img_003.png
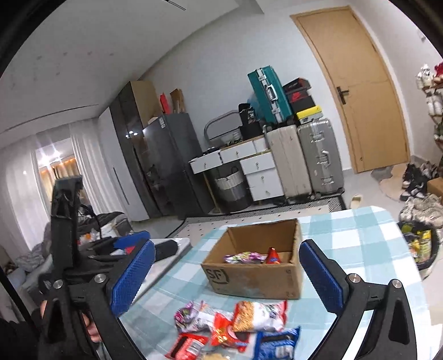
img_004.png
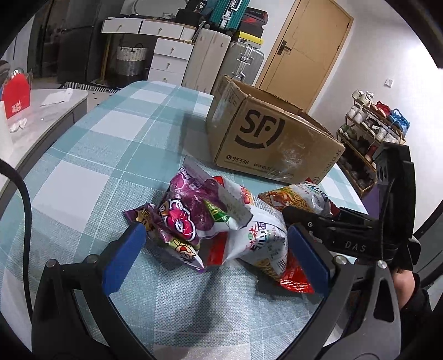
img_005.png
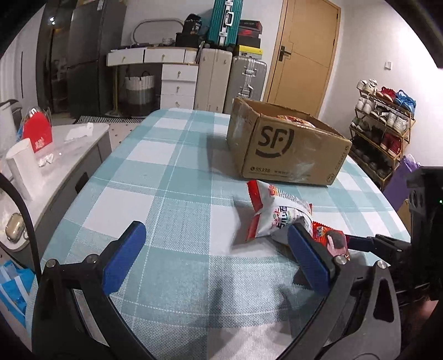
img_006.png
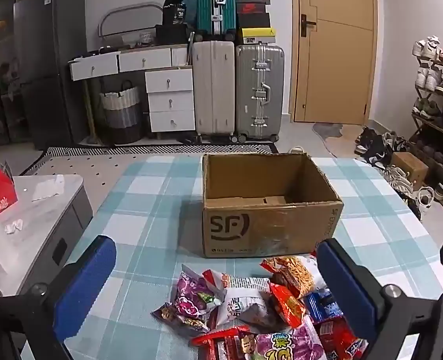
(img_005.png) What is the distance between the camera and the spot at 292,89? Roughly 2.04m.
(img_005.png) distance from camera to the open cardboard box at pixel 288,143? Roughly 0.23m.
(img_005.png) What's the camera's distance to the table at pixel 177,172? Roughly 0.26m.
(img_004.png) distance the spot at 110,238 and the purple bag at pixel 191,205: Roughly 0.08m.
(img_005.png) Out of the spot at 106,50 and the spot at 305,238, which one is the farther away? The spot at 106,50.
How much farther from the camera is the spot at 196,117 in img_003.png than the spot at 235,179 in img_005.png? 2.20m.
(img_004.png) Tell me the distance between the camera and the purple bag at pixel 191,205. Roughly 0.14m.
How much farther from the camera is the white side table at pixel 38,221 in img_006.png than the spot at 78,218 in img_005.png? 0.48m.
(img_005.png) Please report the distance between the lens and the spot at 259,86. Roughly 1.51m.
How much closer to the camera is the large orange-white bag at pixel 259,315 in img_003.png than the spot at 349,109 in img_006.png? 2.18m.
